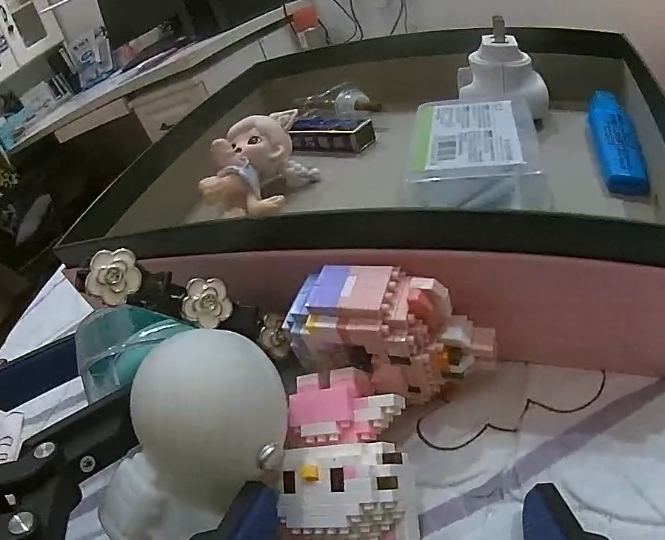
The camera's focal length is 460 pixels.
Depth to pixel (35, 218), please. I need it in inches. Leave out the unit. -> 63.0
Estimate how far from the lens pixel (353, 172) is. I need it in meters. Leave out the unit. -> 0.263
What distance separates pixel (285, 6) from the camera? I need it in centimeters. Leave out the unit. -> 122.8
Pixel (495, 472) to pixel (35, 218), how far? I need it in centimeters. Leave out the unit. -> 198.1
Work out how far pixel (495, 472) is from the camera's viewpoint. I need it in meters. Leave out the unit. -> 0.115
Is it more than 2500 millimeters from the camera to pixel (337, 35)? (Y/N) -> N
